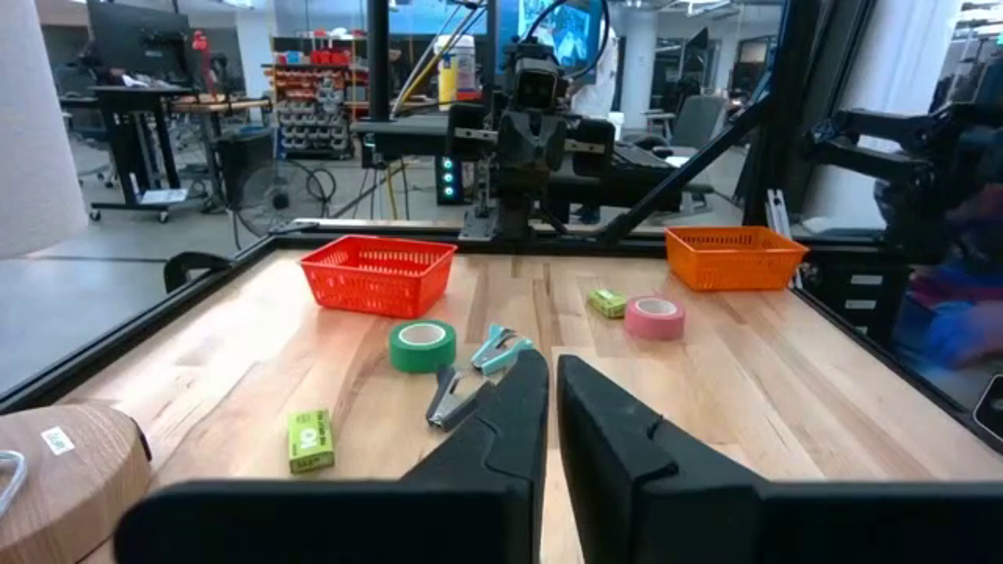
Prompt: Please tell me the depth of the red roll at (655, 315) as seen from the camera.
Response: It's roughly 20.1 in from the lens.

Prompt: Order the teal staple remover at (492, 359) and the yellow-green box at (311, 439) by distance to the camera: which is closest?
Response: The yellow-green box, I think.

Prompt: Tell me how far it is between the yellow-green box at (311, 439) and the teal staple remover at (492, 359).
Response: That's roughly 6.6 in.

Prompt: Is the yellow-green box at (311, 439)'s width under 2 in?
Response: yes

